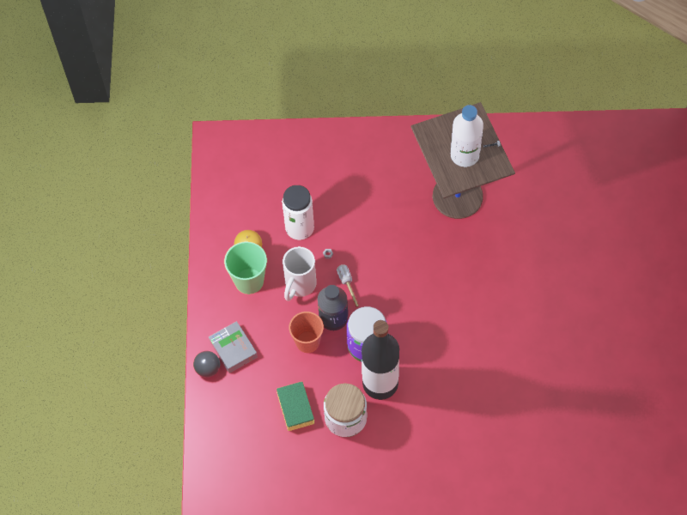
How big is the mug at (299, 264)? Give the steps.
Actual size ≈ 11.0 cm
Opposite edges: (299, 247), (300, 296)
Size in the image = sqrt((300 - 299)^2 + (296 - 247)^2) = 49 px
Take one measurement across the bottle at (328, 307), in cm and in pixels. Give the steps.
Actual size ≈ 6.1 cm
Opposite edges: (318, 308), (347, 307)
Size in the image = sqrt((347 - 318)^2 + (308 - 307)^2) = 29 px
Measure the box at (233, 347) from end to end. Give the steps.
Actual size ≈ 9.0 cm
Opposite edges: (222, 330), (243, 364)
Size in the image = sqrt((243 - 222)^2 + (364 - 330)^2) = 40 px
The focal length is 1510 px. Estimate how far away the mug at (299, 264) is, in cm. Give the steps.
Depth = focal length * actual size / size in the image = 1510 * 11.0 / 49 = 339.0 cm
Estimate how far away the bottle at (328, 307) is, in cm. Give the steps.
Depth = focal length * actual size / size in the image = 1510 * 6.1 / 29 = 317.6 cm
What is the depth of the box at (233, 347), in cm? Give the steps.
Depth = focal length * actual size / size in the image = 1510 * 9.0 / 40 = 339.8 cm
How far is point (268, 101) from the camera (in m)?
4.315
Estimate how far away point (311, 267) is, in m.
3.265
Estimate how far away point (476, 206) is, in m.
3.354
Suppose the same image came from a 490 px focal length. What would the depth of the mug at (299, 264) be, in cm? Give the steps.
Depth = focal length * actual size / size in the image = 490 * 11.0 / 49 = 110.0 cm
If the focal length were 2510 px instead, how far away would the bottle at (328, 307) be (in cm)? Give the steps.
Depth = focal length * actual size / size in the image = 2510 * 6.1 / 29 = 528.0 cm
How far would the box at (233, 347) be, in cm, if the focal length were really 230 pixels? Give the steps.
Depth = focal length * actual size / size in the image = 230 * 9.0 / 40 = 51.8 cm
